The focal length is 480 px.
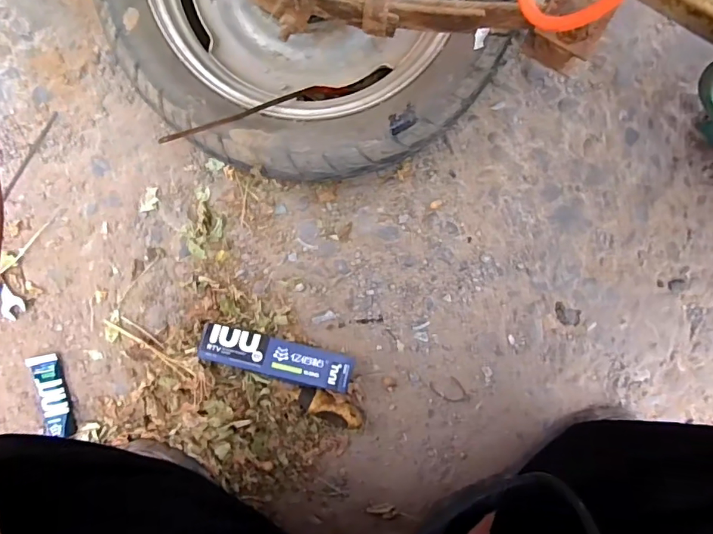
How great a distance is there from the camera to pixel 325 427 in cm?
58.8

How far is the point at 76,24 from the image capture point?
0.543 metres

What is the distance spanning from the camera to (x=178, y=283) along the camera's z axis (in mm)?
571

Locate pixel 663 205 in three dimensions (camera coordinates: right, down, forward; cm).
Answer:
(35.8, -7.2, 55.5)

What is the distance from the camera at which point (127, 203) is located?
0.563 meters

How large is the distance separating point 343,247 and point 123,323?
0.923 feet

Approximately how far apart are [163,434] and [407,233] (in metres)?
0.380

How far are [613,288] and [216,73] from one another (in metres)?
0.506

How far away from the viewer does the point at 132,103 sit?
55.4cm

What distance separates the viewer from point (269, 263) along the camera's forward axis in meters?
0.570

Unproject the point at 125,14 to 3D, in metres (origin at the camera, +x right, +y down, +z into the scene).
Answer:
(-0.224, -0.244, 0.460)

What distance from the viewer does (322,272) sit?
0.569 m

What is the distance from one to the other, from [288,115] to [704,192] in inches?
19.00

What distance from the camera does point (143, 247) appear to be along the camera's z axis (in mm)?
568

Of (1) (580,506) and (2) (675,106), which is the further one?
(2) (675,106)

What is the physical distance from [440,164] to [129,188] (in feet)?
1.203

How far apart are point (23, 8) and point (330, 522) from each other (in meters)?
0.709

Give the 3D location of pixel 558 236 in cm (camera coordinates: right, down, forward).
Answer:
(23.7, -3.6, 55.7)

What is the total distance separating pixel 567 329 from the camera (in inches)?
22.44
